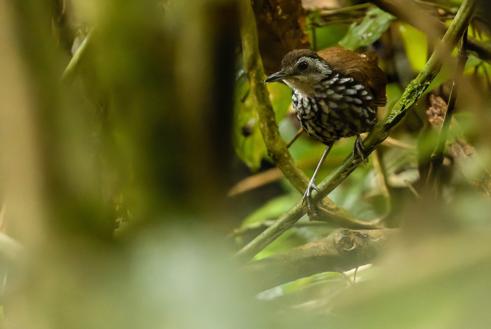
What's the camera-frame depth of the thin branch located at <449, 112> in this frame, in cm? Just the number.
45.9

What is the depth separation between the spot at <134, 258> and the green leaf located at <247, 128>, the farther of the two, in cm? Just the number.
29.1

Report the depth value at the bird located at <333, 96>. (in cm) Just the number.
45.9

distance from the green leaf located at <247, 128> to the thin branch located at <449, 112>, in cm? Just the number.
17.1

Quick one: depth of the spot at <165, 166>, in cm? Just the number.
27.2

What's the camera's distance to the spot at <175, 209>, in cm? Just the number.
27.2

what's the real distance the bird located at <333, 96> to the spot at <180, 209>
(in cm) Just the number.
21.5

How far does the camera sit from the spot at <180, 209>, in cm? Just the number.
27.4

